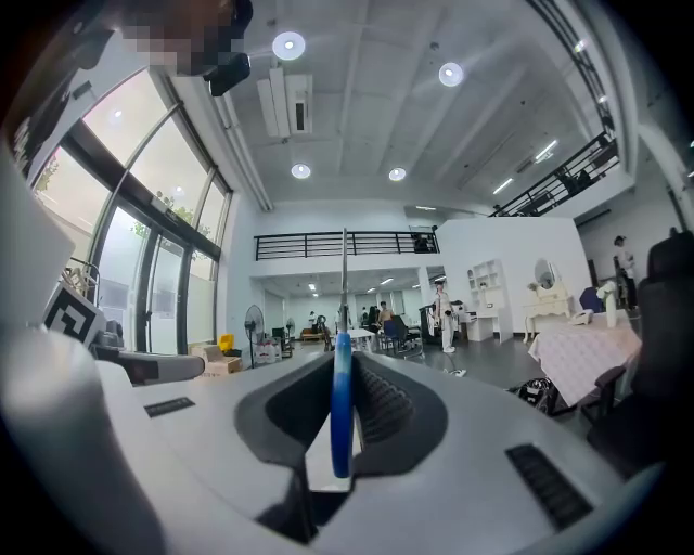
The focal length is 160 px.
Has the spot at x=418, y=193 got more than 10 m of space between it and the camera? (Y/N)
N
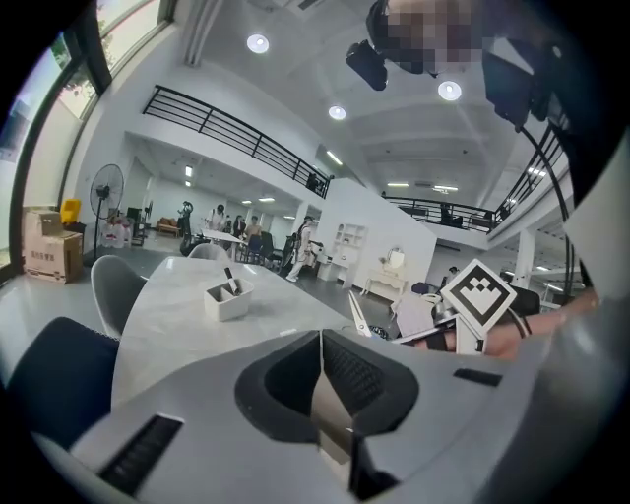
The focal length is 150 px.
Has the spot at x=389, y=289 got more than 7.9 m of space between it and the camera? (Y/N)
N
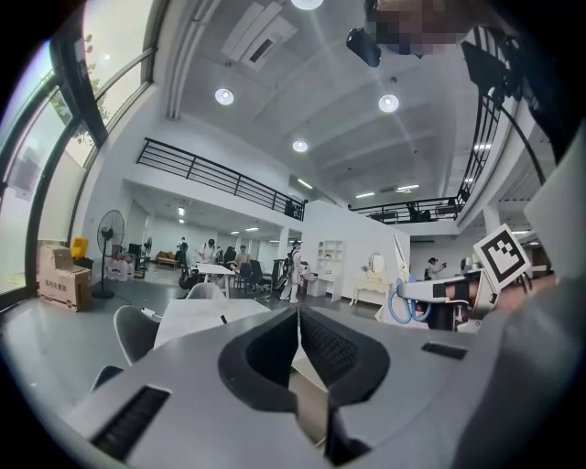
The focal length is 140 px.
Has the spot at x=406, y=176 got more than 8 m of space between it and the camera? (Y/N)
N
